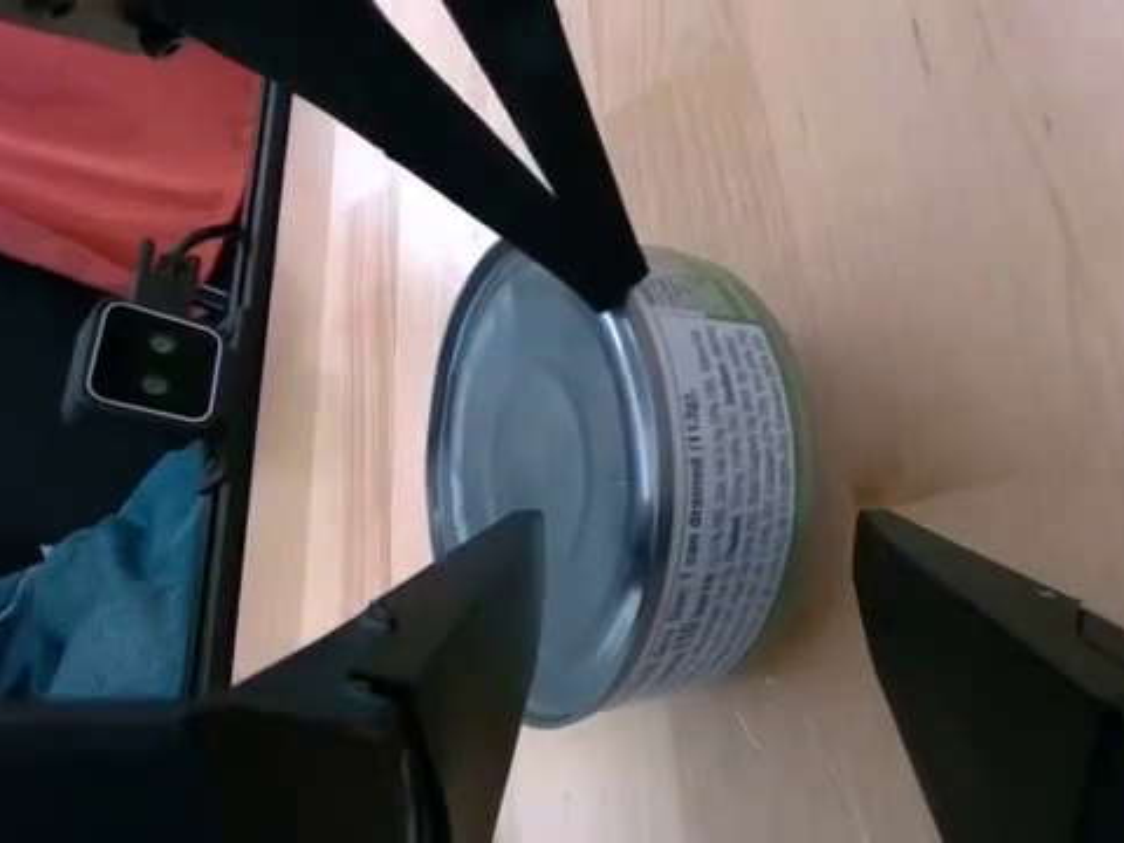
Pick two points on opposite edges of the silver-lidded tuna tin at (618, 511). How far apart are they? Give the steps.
Actual size ~ 5.7 cm
Endpoints: (618, 310), (618, 703)
Size in pixels = 703 - 310 = 393 px
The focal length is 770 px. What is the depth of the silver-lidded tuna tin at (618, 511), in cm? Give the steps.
Distance = focal length * actual size / size in pixels = 770 * 5.7 / 393 = 11.2 cm
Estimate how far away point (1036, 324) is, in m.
0.129
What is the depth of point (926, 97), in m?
0.153
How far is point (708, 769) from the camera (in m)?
0.147
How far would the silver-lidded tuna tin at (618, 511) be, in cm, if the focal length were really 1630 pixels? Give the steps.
Distance = focal length * actual size / size in pixels = 1630 * 5.7 / 393 = 23.6 cm
